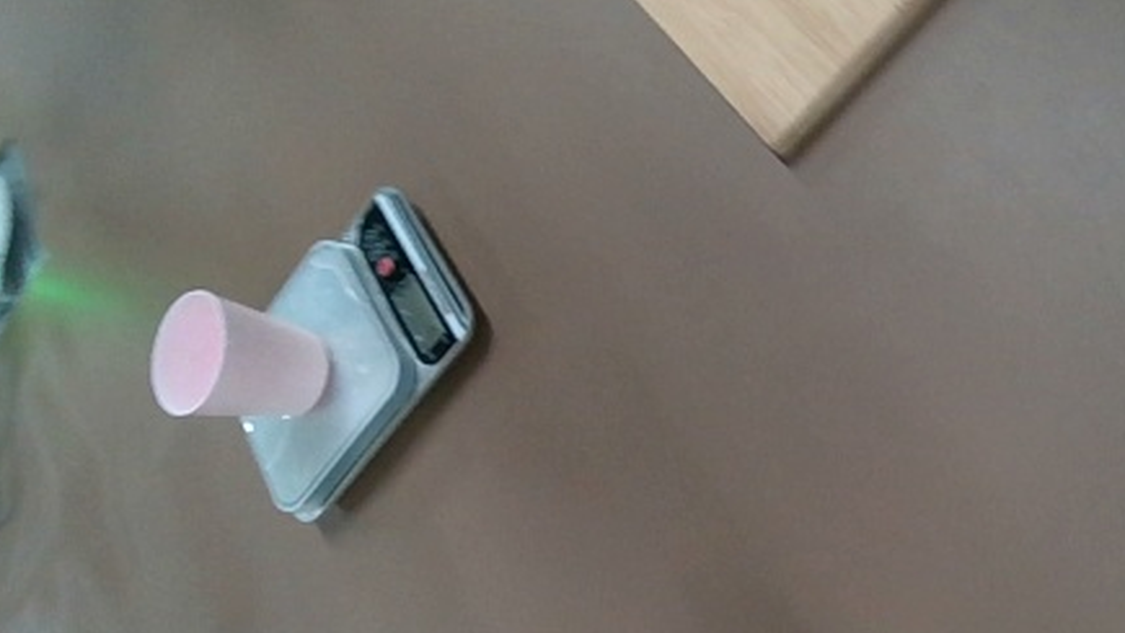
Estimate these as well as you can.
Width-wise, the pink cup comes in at 7 cm.
